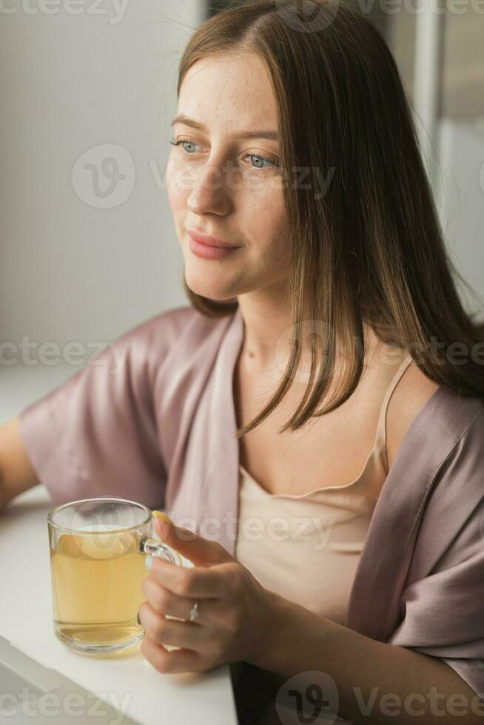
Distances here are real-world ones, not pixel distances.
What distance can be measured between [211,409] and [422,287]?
0.92ft

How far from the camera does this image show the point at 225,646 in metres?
0.67

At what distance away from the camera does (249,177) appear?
0.78 meters

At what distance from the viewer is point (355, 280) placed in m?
0.84

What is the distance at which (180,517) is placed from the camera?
972mm

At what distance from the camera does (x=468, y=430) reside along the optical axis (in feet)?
2.60

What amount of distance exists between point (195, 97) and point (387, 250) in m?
0.23

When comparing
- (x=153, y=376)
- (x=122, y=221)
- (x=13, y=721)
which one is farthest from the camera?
(x=122, y=221)

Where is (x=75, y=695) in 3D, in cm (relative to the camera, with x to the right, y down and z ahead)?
(-12, 25, 64)

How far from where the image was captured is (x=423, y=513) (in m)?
0.81

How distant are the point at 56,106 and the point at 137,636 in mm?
1166

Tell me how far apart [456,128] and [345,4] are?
948 millimetres

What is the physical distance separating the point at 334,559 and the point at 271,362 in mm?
225

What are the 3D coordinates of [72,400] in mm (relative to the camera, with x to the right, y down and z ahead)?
(-203, 46, 1048)

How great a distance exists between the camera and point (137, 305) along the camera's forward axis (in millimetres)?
1742

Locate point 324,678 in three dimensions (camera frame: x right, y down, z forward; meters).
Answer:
(0.07, 0.27, 0.75)

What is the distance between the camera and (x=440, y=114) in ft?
5.65

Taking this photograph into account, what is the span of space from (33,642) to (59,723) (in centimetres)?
11

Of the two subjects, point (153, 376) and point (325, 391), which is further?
point (153, 376)

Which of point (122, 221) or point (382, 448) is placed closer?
point (382, 448)

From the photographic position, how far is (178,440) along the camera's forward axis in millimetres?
1001

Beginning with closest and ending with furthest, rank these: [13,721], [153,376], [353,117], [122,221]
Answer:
[13,721]
[353,117]
[153,376]
[122,221]
